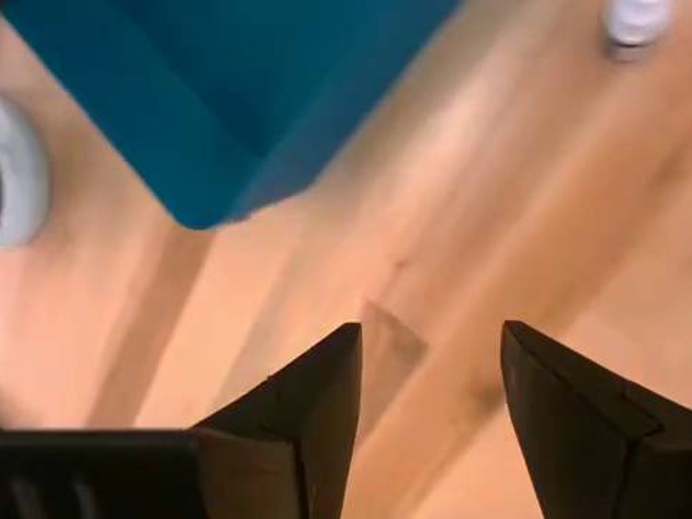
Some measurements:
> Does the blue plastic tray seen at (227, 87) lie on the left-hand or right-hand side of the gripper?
Left
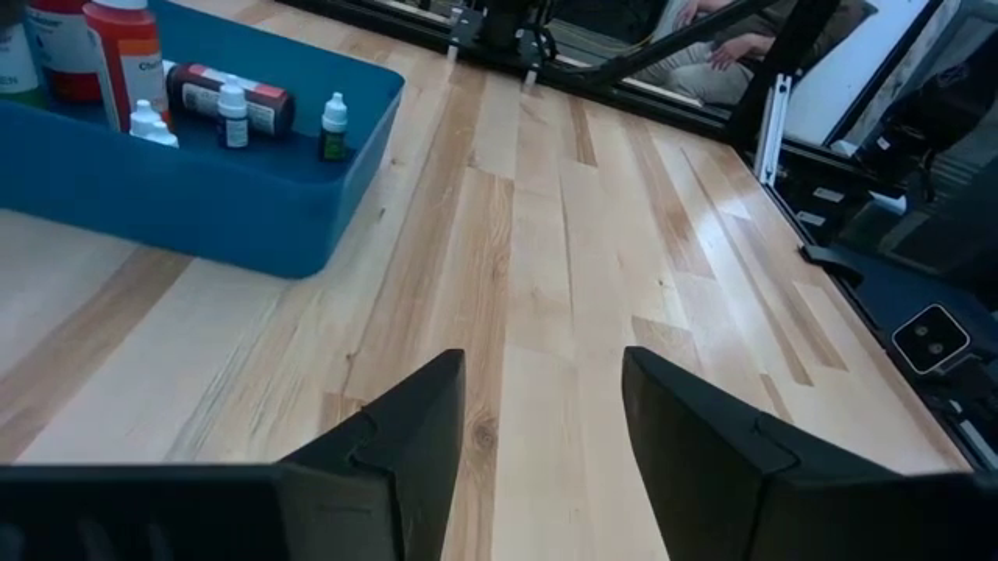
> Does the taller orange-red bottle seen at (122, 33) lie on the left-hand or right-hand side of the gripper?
Left
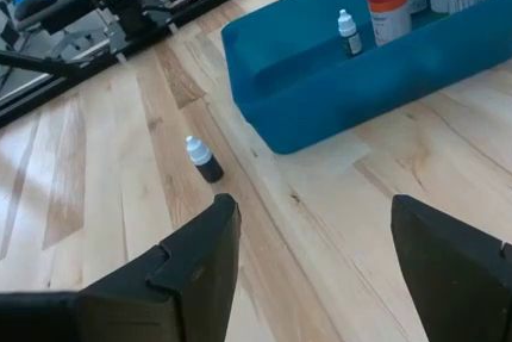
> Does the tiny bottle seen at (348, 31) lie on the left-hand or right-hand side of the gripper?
Right
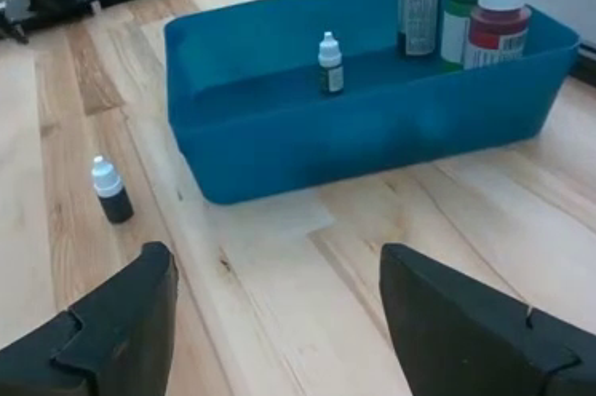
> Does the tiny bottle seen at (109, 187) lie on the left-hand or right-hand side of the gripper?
Left
